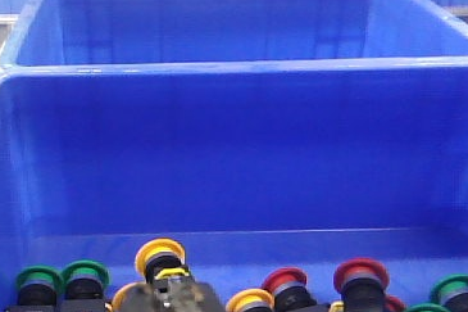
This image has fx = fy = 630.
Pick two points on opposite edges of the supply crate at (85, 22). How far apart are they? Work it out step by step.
Real size ≈ 43.3 cm
Edge pixels: (16, 24), (452, 15)
Apparent size = √((452 − 16)² + (24 − 15)²) = 436 px
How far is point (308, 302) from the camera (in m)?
0.469
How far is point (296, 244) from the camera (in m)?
0.565
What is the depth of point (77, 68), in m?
0.509
